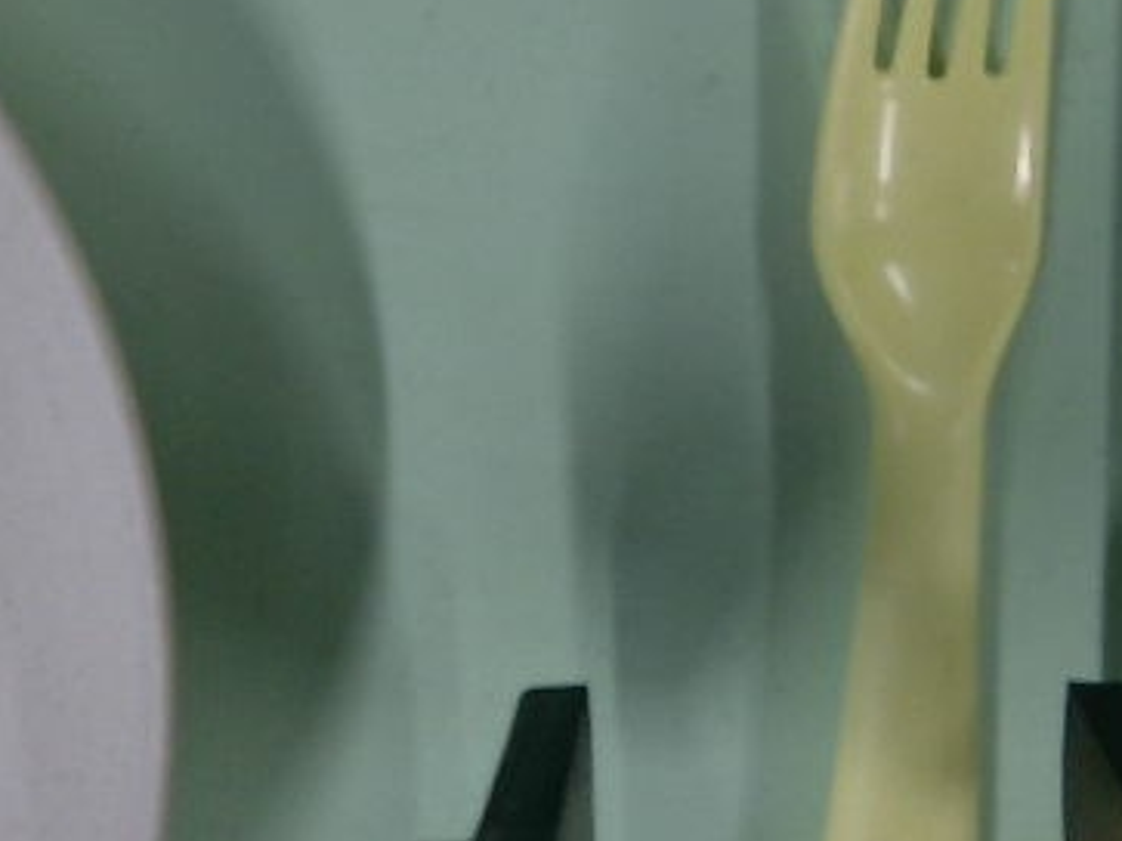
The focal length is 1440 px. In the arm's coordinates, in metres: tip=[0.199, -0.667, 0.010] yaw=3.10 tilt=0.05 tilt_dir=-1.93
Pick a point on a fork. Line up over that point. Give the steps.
Fork: at (931, 140)
Going straight down, the gripper lands at: (818, 727)
Error right in the image ≈ 0.013 m
Error up in the image ≈ 0.069 m
Image right, in the arm's axes = (cos(yaw), sin(yaw)) = (cos(3.10), sin(3.10)) = (-0.999, 0.042)
Image up, in the arm's axes = (-sin(yaw), cos(yaw)) = (-0.042, -0.999)
Move = error right × image right + error up × image up = 0.013 × (-0.999, 0.042) + 0.069 × (-0.042, -0.999) = (-0.016, -0.068) m
Target = tip + move = (0.199, -0.667) + (-0.016, -0.068) = (0.183, -0.735) m
Distance to move = √((-0.016)² + (-0.068)²) = 0.070 m
Lined up before moving (within 0.02 m)? 0.070 ≥ 0.02, so no
